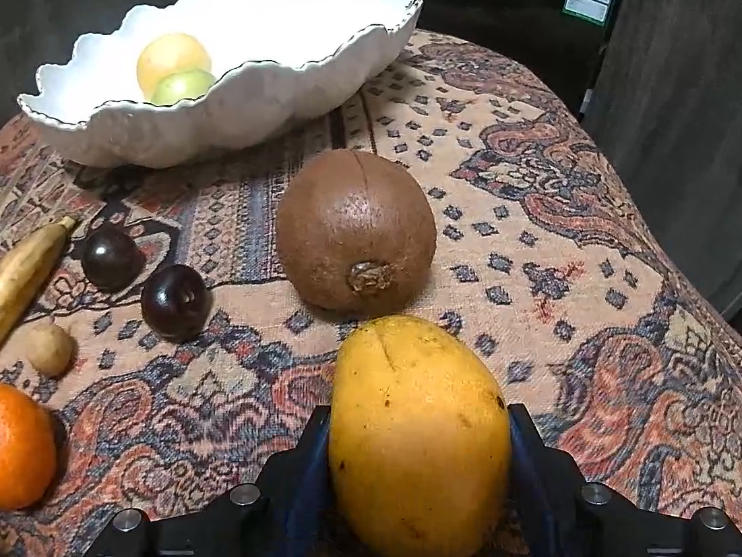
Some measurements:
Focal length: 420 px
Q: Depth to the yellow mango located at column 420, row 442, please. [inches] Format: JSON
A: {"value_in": 3.6}
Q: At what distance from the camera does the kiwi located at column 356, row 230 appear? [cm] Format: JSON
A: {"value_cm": 12.4}
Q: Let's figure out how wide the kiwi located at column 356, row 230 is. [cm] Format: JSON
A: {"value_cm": 5.5}
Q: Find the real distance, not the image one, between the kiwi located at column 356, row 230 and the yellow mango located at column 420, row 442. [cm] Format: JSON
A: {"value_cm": 6.6}
